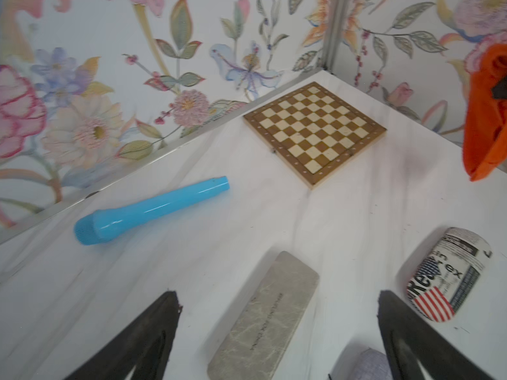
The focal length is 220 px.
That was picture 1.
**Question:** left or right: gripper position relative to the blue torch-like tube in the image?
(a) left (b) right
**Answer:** b

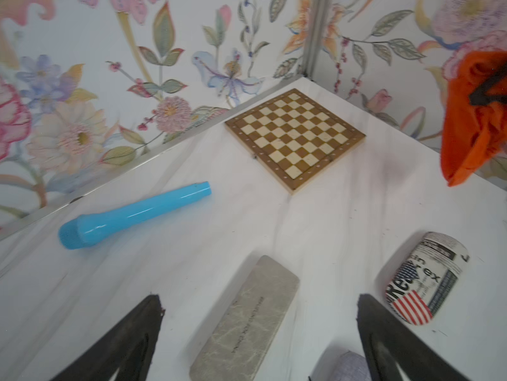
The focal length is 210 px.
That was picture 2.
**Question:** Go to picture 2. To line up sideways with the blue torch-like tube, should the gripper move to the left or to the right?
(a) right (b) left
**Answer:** b

